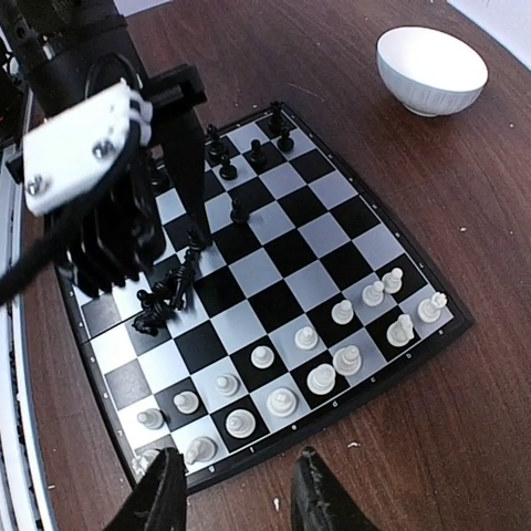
In the gripper's frame, what is the left/right and up/down move toward the white bowl located at (430,71)?
A. right by 22.4 centimetres / down by 14.7 centimetres
B. right by 22.4 centimetres / up by 14.7 centimetres
C. left by 22.4 centimetres / down by 14.7 centimetres
D. left by 22.4 centimetres / up by 14.7 centimetres
Answer:
B.
how far is the chessboard located at (318,242) away from the gripper tips
A. 22.1 centimetres
B. 32.6 centimetres
C. 15.0 centimetres
D. 10.1 centimetres
Answer:
A.
How far is the white bowl located at (430,71) beyond where the jaws currently end, along the gripper axis?
A. 34.5 centimetres
B. 112.0 centimetres
C. 19.1 centimetres
D. 62.2 centimetres
Answer:
A.
